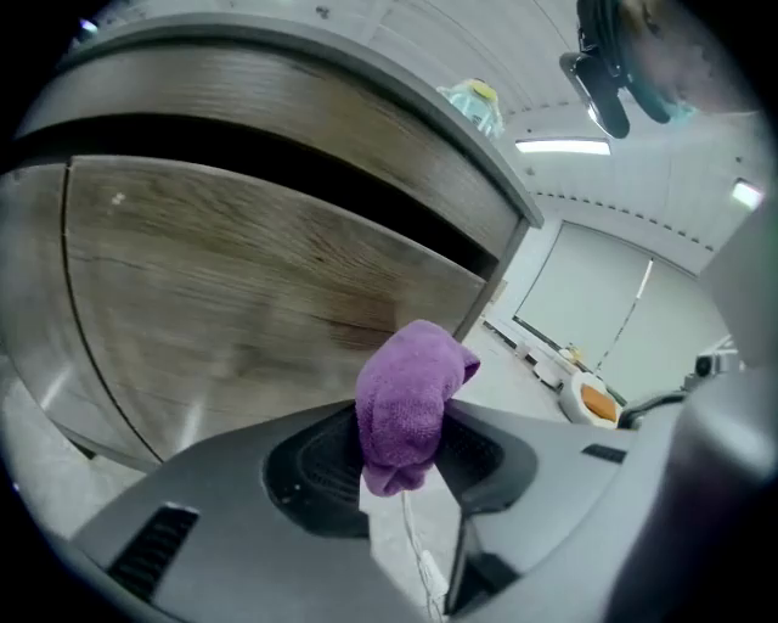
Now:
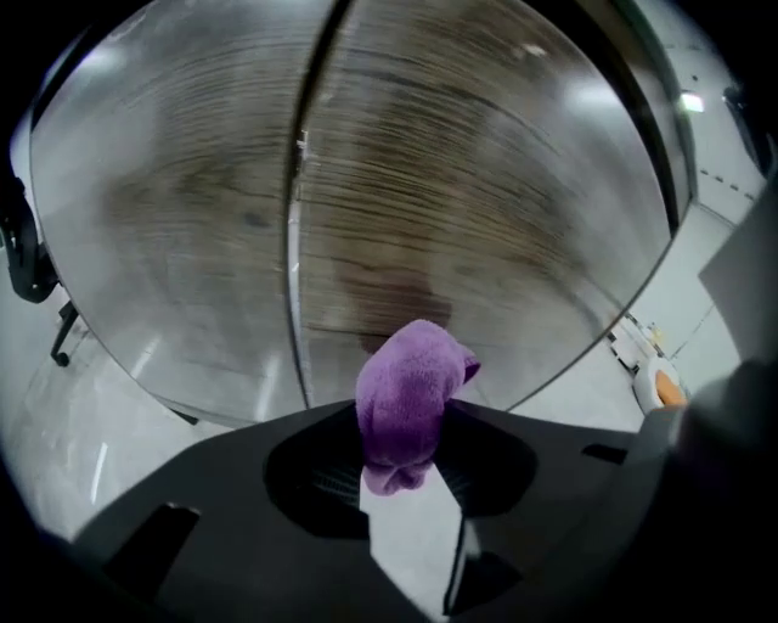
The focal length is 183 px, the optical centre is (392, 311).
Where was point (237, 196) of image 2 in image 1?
moved
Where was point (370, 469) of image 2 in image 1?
on the gripper
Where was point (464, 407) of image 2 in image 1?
on the gripper
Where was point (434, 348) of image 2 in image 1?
moved
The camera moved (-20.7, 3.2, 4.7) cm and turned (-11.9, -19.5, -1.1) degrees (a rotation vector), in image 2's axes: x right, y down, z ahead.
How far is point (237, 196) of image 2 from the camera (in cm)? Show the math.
Match in image 1: it moved, so can't triangulate
Depth by eye ≈ 5.4 cm
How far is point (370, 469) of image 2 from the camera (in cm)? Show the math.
Match in image 1: it moves with the camera, so can't triangulate
Depth by eye ≈ 7.9 cm
